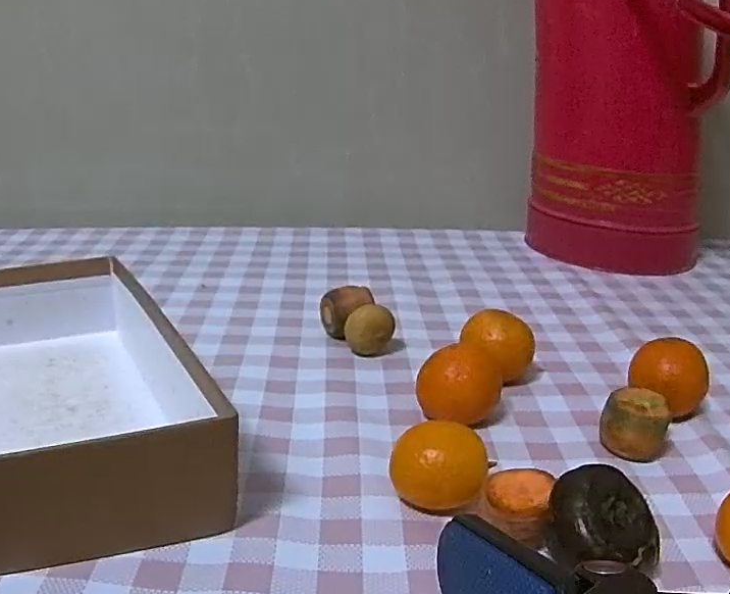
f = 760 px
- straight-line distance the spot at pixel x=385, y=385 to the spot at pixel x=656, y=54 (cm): 34
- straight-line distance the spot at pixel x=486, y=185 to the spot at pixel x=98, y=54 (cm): 38
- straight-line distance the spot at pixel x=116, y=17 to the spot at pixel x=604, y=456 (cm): 56
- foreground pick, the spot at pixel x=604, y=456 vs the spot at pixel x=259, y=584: spot at pixel x=259, y=584
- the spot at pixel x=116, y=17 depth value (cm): 64
